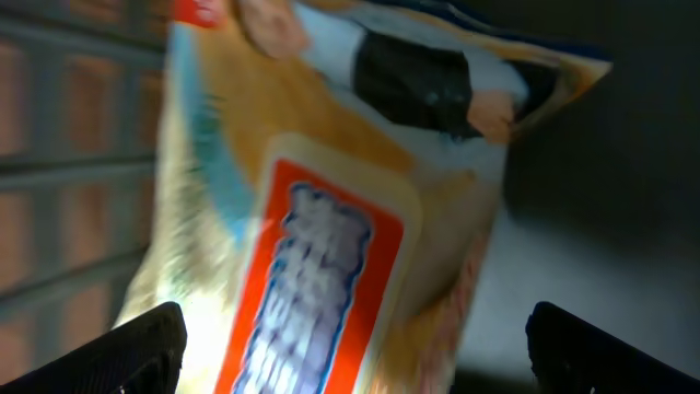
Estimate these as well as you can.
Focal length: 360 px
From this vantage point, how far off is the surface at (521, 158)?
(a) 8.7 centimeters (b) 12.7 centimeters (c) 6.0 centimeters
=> b
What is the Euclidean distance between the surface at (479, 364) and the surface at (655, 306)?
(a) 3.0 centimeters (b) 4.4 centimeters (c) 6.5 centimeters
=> c
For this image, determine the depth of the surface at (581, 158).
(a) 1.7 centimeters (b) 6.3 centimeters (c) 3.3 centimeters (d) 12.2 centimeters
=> d
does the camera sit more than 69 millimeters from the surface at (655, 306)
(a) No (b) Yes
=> b
